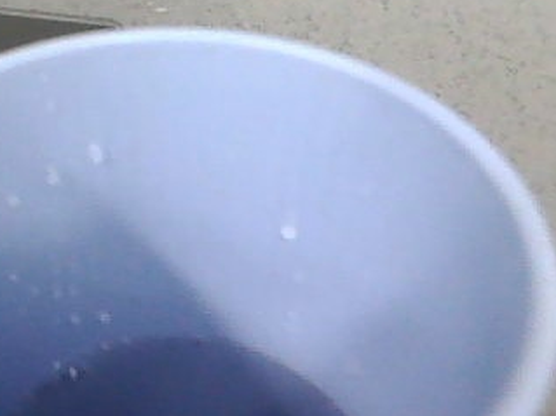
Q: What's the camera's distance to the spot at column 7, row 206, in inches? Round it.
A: About 5 in.
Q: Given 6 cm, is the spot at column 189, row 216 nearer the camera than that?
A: No.
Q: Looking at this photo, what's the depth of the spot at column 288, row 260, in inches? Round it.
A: About 6 in.
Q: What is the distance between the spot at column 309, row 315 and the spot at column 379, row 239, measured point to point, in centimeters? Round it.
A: About 2 cm.
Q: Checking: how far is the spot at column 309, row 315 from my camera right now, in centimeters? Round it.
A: About 14 cm.
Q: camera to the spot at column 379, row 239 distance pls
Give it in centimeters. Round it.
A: About 13 cm.
